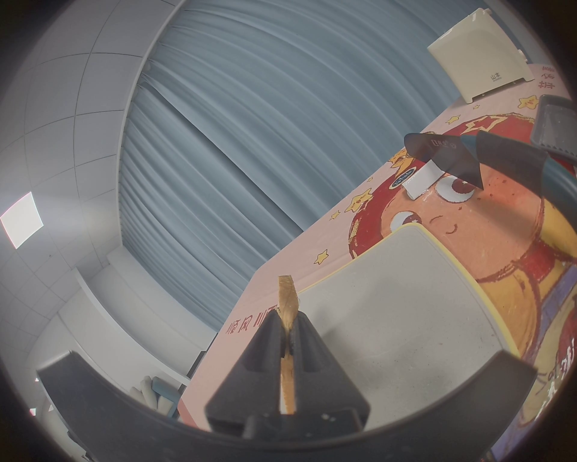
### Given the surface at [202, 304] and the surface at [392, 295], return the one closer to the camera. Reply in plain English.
The surface at [392, 295] is in front.

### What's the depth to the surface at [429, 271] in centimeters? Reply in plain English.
About 9.9 centimeters.

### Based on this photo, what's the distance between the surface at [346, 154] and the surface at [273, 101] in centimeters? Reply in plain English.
Just about 51.8 centimeters.

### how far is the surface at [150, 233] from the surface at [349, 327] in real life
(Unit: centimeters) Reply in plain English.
It comes to 248.1 centimeters.

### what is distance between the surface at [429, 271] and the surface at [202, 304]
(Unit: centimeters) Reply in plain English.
It comes to 280.6 centimeters.

